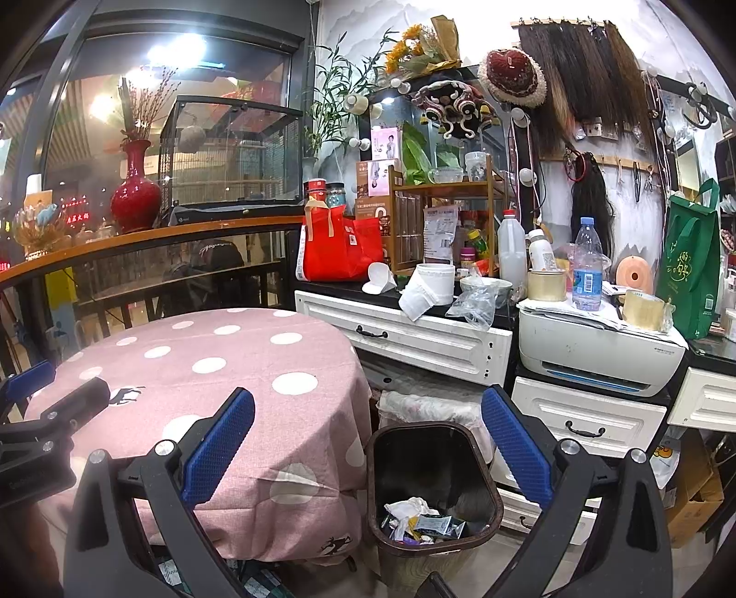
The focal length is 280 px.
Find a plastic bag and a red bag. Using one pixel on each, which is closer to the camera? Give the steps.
Plastic bag: at (476, 304), depth: about 57.8 cm
Red bag: at (338, 248), depth: about 90.2 cm
Comparison: 57.8 < 90.2
Answer: plastic bag
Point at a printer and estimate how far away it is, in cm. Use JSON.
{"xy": [578, 347], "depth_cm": 43.9}
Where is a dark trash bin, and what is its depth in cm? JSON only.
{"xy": [433, 462], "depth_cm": 55.7}
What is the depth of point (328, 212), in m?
0.900
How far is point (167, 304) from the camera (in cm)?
116.2
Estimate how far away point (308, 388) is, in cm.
39.7
